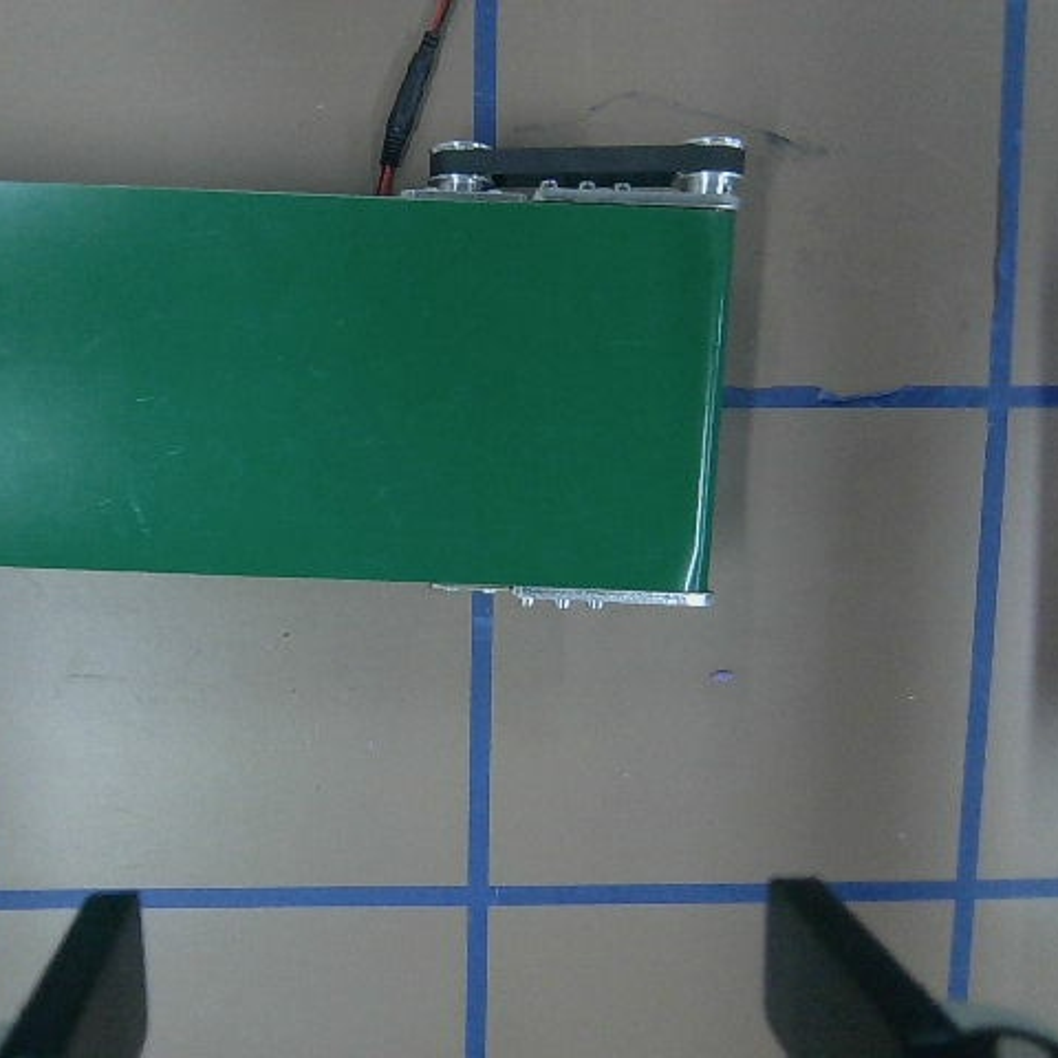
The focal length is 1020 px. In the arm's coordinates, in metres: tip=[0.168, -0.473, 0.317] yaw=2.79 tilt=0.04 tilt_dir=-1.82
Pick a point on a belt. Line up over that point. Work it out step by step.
Belt: pixel (192, 375)
Spot straight below the gripper: (401, 613)
Gap right in the picture ~ -0.083 m
Gap up in the picture ~ 0.107 m
Picture right, in the arm's axes = (cos(yaw), sin(yaw)) = (cos(2.79), sin(2.79)) = (-0.939, 0.344)
Picture up, in the arm's axes = (-sin(yaw), cos(yaw)) = (-0.344, -0.939)
Move = gap right * picture right + gap up * picture up = -0.083 * (-0.939, 0.344) + 0.107 * (-0.344, -0.939) = (0.041, -0.129) m
Goal = tip + move = (0.168, -0.473) + (0.041, -0.129) = (0.209, -0.602) m
Length of the move = sqrt(0.041**2 + (-0.129)**2) = 0.135 m
Lined up to begin with (within 0.02 m)? 0.135 >= 0.02, so no
